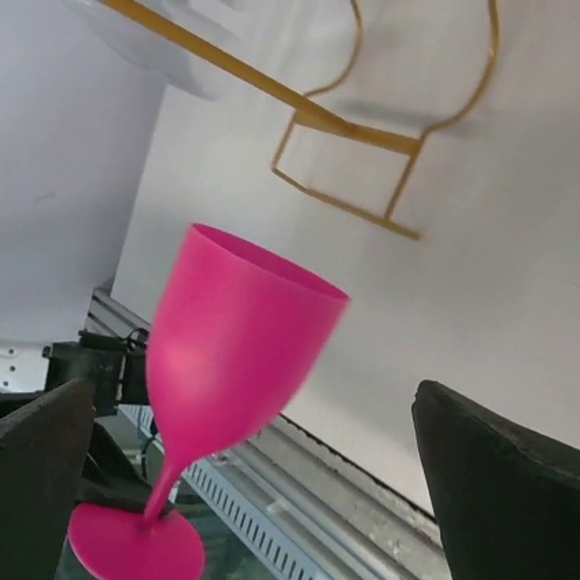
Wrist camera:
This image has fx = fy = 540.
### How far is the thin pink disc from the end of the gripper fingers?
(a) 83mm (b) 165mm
b

